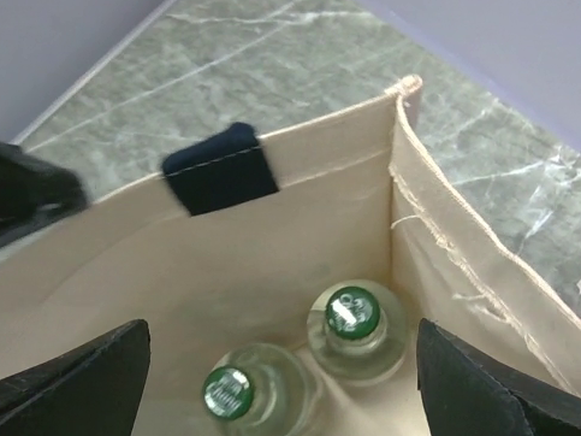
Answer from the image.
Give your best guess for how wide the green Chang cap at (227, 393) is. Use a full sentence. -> The breadth of the green Chang cap at (227, 393) is about 2.5 cm.
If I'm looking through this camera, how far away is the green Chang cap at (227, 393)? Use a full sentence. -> From where the picture was taken, the green Chang cap at (227, 393) is about 23.1 cm away.
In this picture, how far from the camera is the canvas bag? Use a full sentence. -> The range from the camera to the canvas bag is 21.3 cm.
